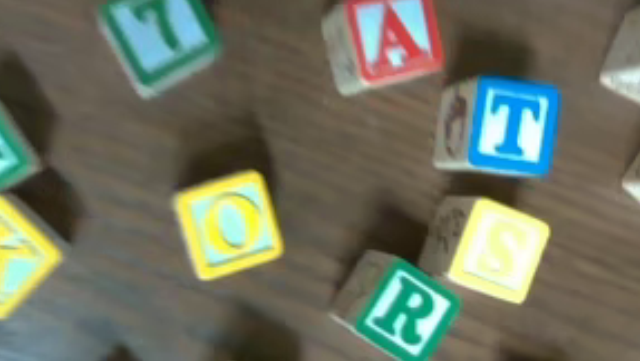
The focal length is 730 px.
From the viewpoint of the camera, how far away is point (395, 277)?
25.1cm

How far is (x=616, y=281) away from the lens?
0.306m

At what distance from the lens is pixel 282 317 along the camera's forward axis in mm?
271

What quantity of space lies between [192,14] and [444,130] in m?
0.102

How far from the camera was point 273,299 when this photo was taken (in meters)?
0.271

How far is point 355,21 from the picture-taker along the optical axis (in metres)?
0.248

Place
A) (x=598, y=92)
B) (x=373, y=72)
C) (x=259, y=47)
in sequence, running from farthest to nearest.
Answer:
(x=598, y=92)
(x=259, y=47)
(x=373, y=72)

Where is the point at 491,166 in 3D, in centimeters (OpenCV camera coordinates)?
(5.7, -0.4, 25.9)

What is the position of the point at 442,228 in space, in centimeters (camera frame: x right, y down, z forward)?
(4.4, 1.8, 27.4)

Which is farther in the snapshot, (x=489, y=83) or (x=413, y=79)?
(x=413, y=79)

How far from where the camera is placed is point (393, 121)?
28.3 cm

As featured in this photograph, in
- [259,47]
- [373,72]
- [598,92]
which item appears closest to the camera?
[373,72]

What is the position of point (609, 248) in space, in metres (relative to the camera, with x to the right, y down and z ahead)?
(0.114, 0.028, 0.305)

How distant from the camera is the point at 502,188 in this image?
294mm

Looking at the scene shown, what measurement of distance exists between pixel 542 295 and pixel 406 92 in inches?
3.83

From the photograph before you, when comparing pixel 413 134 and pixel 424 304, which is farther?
pixel 413 134

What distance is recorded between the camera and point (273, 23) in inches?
10.68

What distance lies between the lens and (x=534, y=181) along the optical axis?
0.974ft

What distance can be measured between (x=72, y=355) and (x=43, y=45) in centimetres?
11.2

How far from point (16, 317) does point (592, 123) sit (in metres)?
0.232

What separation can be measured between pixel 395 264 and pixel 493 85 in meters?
0.069

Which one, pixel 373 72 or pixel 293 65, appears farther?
pixel 293 65

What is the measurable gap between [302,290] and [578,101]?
13.0 cm
